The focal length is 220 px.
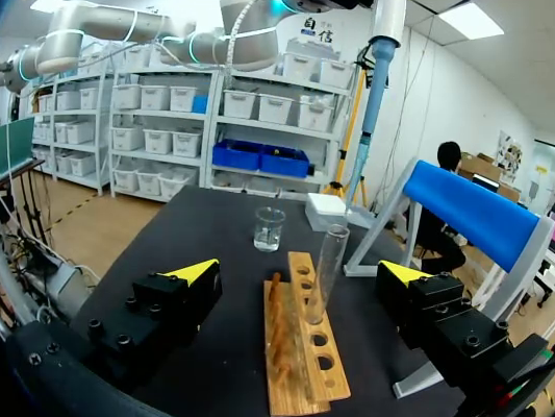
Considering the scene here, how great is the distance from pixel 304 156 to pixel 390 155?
1.181 meters

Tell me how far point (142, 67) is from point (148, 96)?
0.326m

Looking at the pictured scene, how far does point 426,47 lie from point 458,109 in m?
1.039

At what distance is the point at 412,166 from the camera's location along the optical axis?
34.1cm

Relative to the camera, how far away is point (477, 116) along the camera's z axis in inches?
83.86

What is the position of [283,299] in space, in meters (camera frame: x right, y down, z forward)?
(0.007, 0.144, 0.327)

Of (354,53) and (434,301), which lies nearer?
(434,301)

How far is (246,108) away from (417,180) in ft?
5.546

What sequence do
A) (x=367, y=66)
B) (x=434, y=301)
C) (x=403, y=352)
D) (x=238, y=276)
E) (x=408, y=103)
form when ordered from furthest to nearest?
(x=408, y=103) → (x=367, y=66) → (x=238, y=276) → (x=403, y=352) → (x=434, y=301)

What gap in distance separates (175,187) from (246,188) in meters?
0.708

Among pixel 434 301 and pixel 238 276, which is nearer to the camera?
pixel 434 301

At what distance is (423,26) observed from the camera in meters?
1.516

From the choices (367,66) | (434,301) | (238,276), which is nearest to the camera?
(434,301)

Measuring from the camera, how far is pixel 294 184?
7.791ft

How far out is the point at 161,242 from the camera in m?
0.441

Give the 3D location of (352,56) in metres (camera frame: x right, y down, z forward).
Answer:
(0.804, -1.678, 1.917)

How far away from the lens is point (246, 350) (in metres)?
0.257

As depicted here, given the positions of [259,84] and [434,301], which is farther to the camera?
[259,84]

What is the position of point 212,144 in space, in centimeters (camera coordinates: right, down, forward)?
(-57.6, -54.9, 181.9)

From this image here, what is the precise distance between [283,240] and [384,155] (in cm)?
235.0

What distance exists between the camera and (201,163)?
6.200 ft

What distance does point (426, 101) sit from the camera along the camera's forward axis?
210.7 cm

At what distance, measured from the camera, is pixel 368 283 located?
0.418 m
